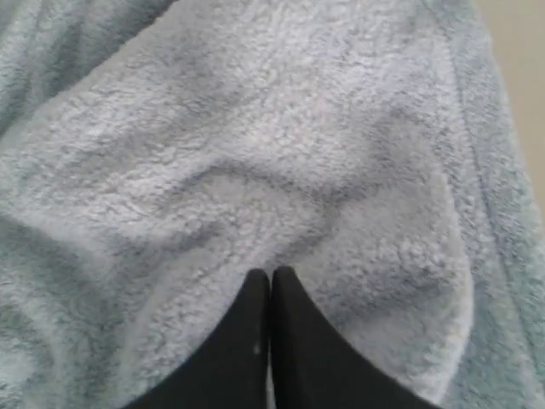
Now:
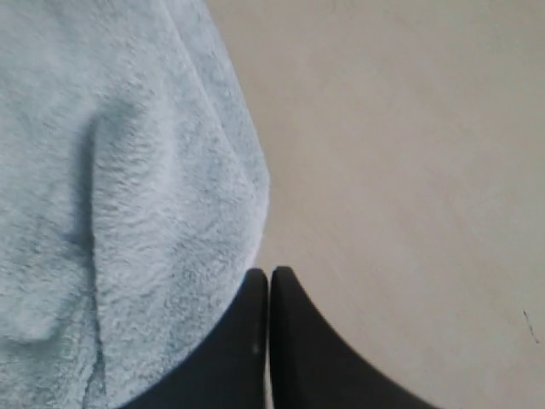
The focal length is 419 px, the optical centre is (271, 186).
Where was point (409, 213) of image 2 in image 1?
out of view
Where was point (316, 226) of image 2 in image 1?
out of view
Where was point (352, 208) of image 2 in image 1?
out of view
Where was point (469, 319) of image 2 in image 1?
out of view
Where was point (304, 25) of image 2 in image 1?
out of view
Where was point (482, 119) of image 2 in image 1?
out of view
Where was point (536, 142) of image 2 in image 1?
out of view
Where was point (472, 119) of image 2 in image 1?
out of view
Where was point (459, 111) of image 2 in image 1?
out of view
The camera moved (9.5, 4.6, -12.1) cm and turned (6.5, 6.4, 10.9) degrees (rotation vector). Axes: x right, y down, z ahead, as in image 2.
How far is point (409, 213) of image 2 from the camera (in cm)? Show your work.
In image 1: out of view, so can't triangulate
Estimated depth ≈ 28.5 cm
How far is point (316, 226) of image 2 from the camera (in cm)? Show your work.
In image 1: out of view, so can't triangulate
Estimated depth ≈ 28.7 cm
